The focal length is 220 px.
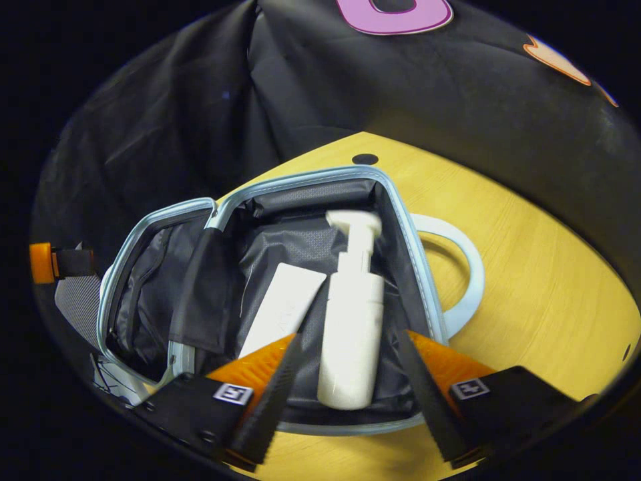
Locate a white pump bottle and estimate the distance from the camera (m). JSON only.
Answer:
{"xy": [352, 313], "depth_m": 0.139}

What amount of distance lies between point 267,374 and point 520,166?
1.421 ft

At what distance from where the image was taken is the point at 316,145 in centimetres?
61.3

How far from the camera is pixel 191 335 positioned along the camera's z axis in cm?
15.1

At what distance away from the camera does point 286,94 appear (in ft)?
1.588

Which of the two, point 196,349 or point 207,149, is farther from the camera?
point 207,149

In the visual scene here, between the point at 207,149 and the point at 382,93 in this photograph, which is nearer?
the point at 382,93

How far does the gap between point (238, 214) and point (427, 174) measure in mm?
332

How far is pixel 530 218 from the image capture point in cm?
22.4

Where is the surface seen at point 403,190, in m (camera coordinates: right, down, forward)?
(0.136, -0.097, 0.324)

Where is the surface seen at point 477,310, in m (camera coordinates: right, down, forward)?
(0.171, 0.088, 0.175)

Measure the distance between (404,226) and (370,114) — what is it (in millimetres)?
363

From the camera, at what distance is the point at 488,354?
13.8cm

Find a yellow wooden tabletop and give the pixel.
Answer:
(544, 280)

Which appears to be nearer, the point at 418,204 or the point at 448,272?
the point at 448,272

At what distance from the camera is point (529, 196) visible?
0.233 meters

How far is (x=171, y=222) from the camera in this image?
31.4 centimetres

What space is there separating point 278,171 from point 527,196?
0.509m

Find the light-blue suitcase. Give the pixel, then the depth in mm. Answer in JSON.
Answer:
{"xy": [390, 183], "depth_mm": 219}

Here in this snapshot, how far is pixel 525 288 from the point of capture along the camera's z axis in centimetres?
16.6
